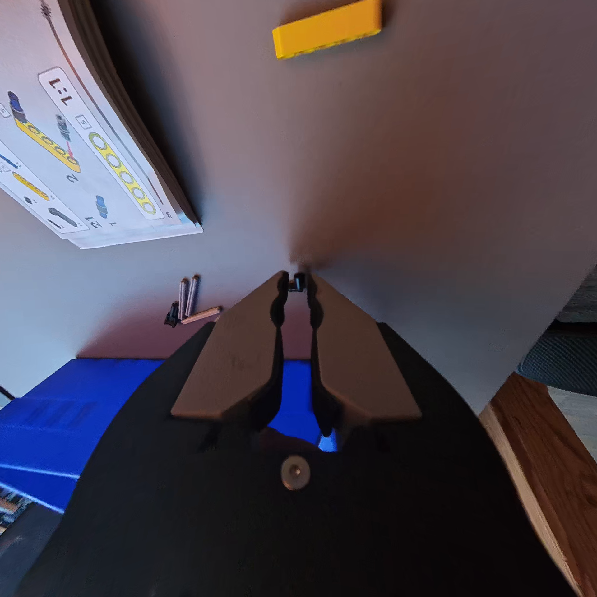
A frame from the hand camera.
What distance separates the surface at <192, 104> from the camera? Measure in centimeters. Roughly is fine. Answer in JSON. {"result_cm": 12}
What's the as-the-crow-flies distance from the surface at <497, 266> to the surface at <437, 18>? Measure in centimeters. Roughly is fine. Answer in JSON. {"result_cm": 11}
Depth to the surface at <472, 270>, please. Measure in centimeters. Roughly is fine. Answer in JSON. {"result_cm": 14}
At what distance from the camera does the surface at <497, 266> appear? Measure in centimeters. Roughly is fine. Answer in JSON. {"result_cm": 14}
